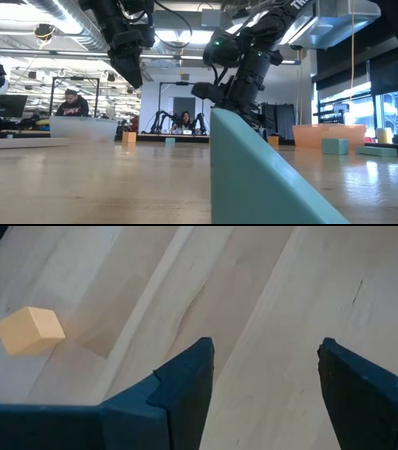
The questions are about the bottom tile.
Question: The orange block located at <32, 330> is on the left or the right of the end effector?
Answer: Left

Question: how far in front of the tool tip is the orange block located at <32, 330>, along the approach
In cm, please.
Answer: ~10.7 centimeters

